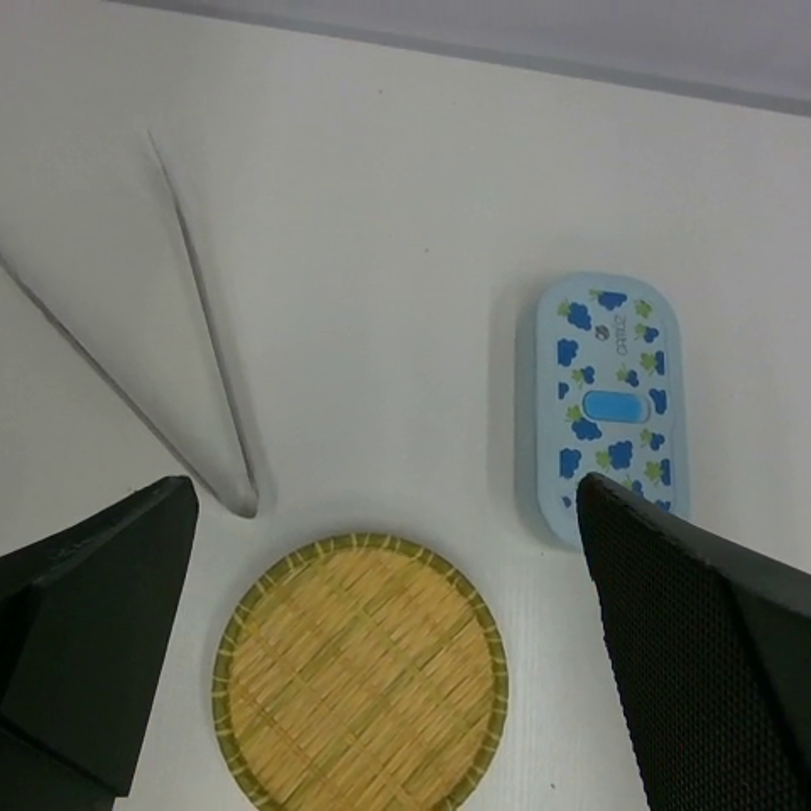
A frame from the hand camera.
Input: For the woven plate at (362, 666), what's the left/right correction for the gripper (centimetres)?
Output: left 1 cm
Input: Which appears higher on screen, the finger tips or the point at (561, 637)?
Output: the finger tips
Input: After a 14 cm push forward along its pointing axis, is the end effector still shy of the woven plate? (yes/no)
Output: no
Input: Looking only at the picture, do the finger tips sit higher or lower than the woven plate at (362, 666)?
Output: higher
